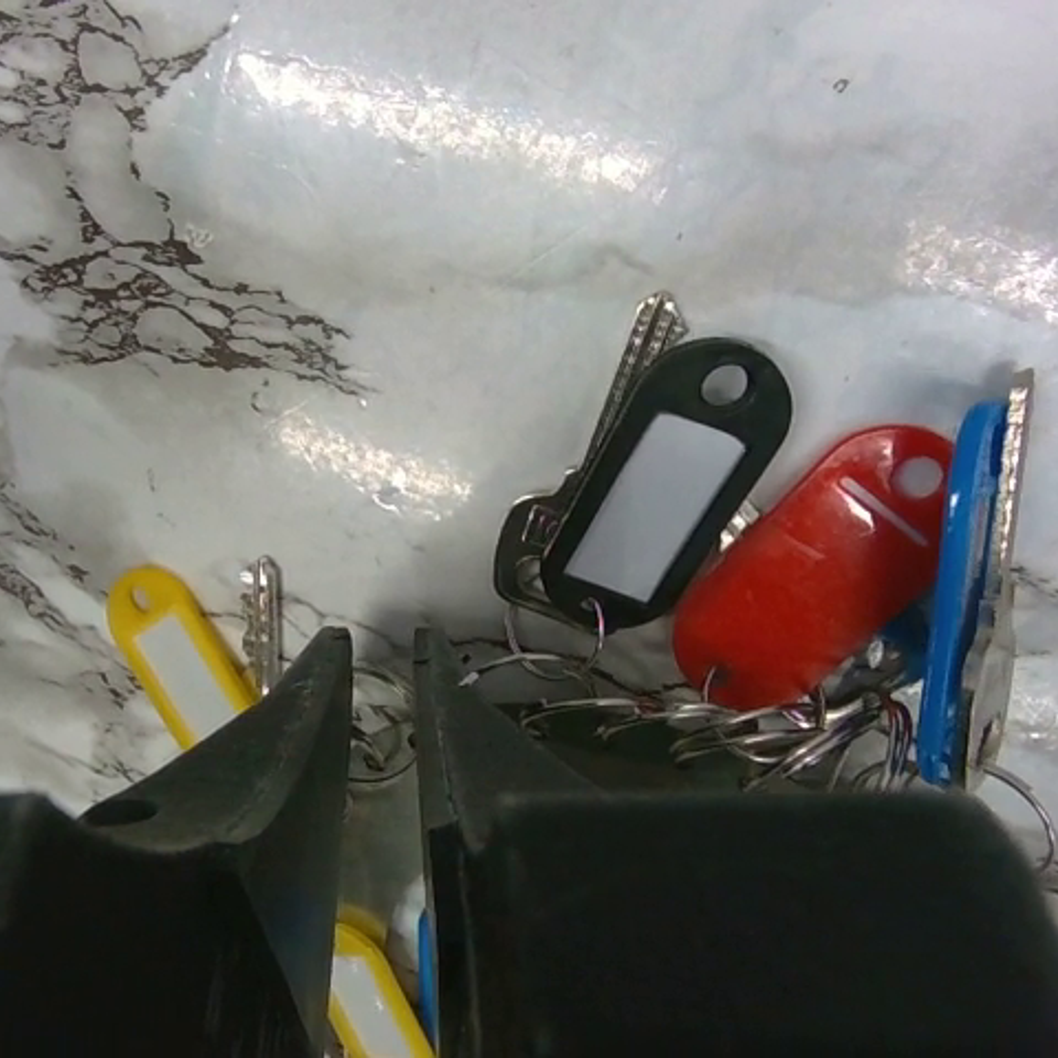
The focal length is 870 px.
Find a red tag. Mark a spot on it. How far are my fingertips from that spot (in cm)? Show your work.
Where the fingertips would meet: at (380, 648), depth: about 14.9 cm
Red tag: at (829, 567), depth: about 12.1 cm
Forward = object depth - fingertip depth = 12.1 - 14.9 = -2.8 cm
Right of the fingertips: about 6.4 cm
Down from the fingertips: about -1.5 cm
Straight-line distance = sqrt(forward^2 + right^2 + down^2) = sqrt((-2.8)^2 + 6.4^2 + (-1.5)^2) = 7.1 cm
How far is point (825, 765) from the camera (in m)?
0.132
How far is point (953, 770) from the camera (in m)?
0.109
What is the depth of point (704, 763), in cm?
13.5
